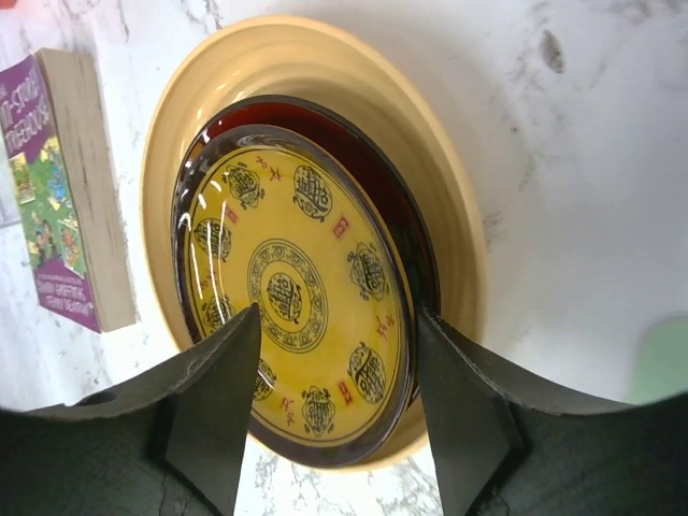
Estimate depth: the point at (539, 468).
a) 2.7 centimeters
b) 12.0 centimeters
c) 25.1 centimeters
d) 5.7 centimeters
d

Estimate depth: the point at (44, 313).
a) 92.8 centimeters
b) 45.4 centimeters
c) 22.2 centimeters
b

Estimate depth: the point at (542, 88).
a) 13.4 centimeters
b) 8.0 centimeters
a

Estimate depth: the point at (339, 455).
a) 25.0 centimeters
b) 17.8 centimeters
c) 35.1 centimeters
b

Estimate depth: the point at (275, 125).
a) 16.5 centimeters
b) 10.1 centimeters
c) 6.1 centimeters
a

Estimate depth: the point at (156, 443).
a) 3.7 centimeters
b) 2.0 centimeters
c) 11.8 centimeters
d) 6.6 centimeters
d

